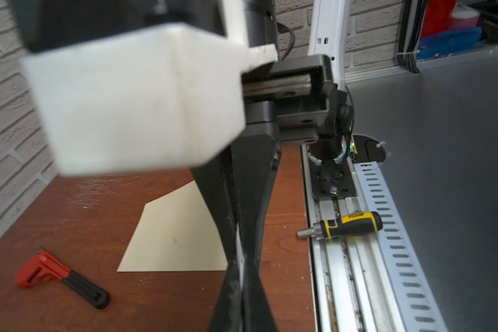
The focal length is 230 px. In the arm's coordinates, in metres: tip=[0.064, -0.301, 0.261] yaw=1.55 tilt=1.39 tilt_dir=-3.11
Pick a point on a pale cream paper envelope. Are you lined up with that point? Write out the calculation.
Pale cream paper envelope: pixel (174, 243)
Going straight down, the gripper lands: below the image
Gap right in the image ~ -0.189 m
Gap up in the image ~ 0.175 m
Image right, in the arm's axes = (cos(yaw), sin(yaw)) = (cos(1.55), sin(1.55)) = (0.021, 1.000)
Image up, in the arm's axes = (-sin(yaw), cos(yaw)) = (-1.000, 0.021)
Move = gap right * image right + gap up * image up = -0.189 * (0.021, 1.000) + 0.175 * (-1.000, 0.021) = (-0.179, -0.185) m
Goal = tip + move = (0.064, -0.301) + (-0.179, -0.185) = (-0.115, -0.486) m
Length of the move = sqrt((-0.179)**2 + (-0.185)**2) = 0.257 m
Lined up (within 0.02 m)? 0.257 >= 0.02, so no
